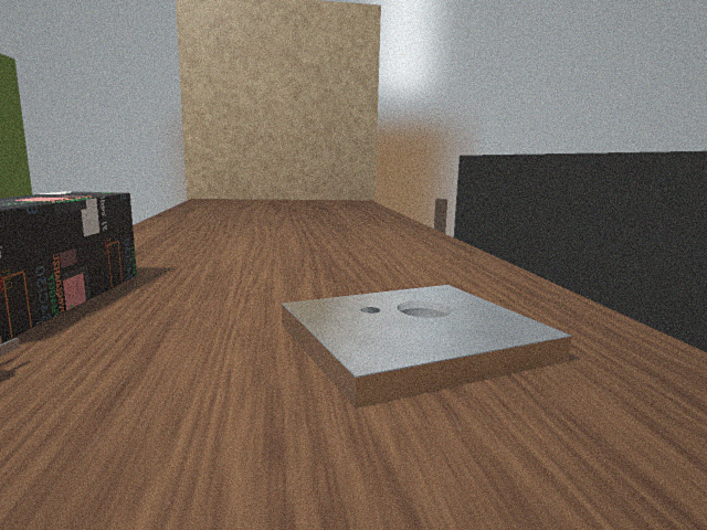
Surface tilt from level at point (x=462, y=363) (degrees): 90 deg
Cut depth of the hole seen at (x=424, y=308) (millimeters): 6 millimetres
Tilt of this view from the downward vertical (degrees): 77 deg
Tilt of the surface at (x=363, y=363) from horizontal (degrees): 0 deg
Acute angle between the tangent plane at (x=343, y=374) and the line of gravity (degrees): 0 deg
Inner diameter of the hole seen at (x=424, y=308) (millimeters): 42 millimetres
